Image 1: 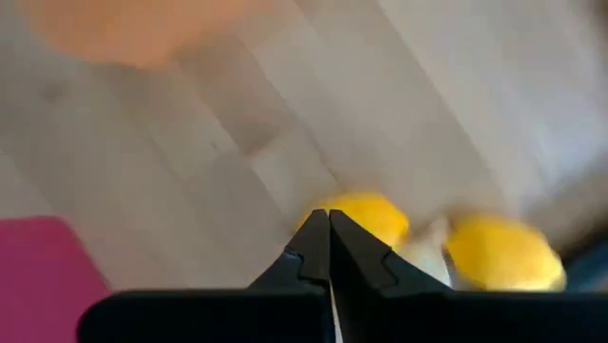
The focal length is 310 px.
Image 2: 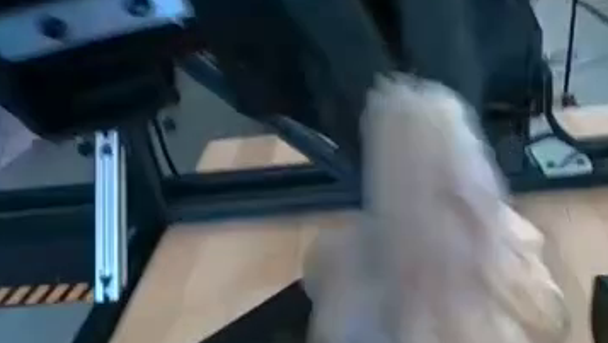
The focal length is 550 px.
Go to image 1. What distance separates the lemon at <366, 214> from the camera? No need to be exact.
around 204 millimetres
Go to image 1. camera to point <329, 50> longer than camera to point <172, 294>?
yes
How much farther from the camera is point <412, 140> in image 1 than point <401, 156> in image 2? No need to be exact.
142 millimetres
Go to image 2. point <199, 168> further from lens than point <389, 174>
yes
